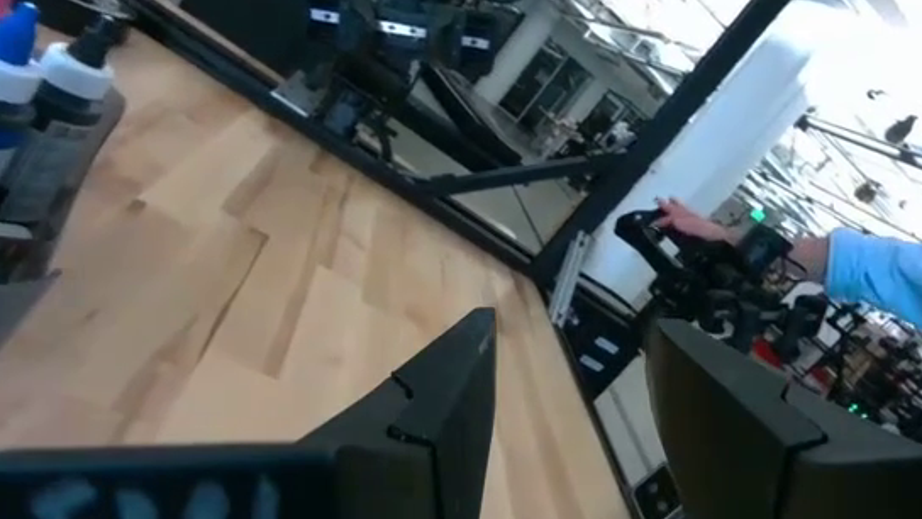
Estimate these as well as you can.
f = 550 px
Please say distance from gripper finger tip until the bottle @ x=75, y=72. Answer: approximately 25.2 centimeters
